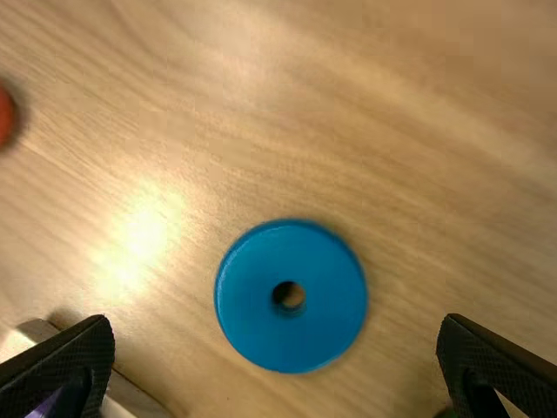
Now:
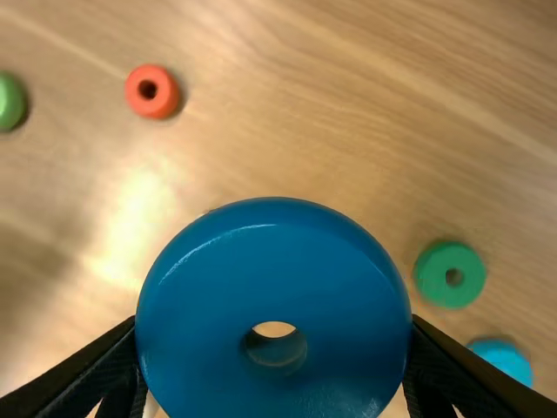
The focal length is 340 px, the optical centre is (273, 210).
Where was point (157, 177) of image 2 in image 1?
out of view
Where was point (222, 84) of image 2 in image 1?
[83, 102]
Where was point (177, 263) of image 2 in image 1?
moved
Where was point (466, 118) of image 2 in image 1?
[513, 173]
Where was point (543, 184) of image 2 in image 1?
out of view
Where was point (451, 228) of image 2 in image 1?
hidden
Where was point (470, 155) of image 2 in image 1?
[522, 242]
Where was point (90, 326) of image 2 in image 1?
out of view
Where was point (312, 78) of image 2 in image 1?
[231, 95]
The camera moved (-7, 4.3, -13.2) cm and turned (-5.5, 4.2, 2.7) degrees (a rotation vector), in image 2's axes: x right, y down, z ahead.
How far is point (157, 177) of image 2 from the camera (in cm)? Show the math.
In image 1: out of view, so can't triangulate
Depth ≈ 30.1 cm
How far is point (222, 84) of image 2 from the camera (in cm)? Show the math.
In image 1: (83, 102)
Lens distortion: small
Without the rotation = (83, 102) rotated by (5.5, -4.2, -2.7) degrees = (35, 69)
Shift in x = 35 - 222 = -187 px
Pixels from centre = 35 - 273 = -238 px
Depth = (focal length × move right - pixels from centre × move ahead) / shift = (340 × (-7) - (-238) × (-13.2)) / (-187) = (-2380 - 3141.6) / (-187) = -5521.6 / (-187) = 29.5 cm
